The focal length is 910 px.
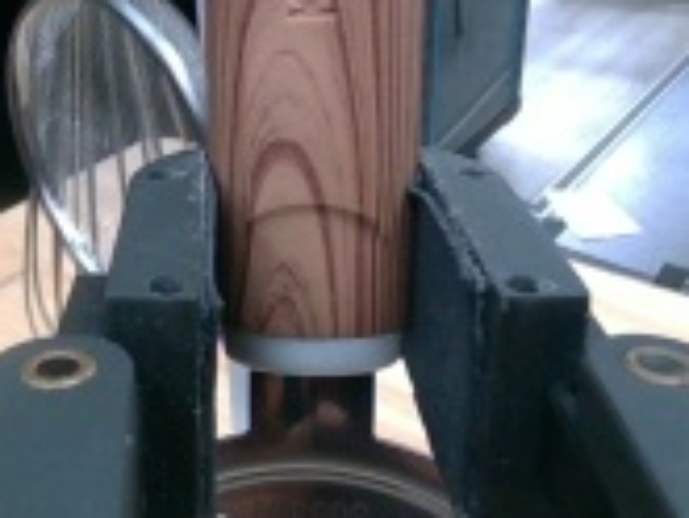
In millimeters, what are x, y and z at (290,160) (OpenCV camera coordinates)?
(-6, -10, 95)

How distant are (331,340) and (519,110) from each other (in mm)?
2371

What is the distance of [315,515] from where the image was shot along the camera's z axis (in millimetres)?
91

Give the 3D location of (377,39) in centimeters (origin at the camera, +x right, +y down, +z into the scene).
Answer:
(0.3, -2.3, 9.4)

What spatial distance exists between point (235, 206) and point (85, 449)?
40 millimetres

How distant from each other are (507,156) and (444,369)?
2145 mm

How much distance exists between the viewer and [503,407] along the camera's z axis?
0.08 meters

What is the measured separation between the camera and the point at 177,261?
0.08 metres

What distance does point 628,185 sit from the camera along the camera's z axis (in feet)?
6.75

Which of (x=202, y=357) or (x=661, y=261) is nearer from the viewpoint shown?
(x=202, y=357)

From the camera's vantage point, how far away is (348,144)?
9.5 cm

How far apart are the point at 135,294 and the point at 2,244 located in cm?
56.7

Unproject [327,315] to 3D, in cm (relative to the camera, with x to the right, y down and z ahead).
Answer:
(-0.2, 0.6, 9.8)

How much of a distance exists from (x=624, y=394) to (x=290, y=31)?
0.05 m

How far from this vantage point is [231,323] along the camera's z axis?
0.334 ft

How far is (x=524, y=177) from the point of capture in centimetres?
210.3

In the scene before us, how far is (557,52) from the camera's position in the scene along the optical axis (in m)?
2.77

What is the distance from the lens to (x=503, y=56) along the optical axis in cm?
217.6
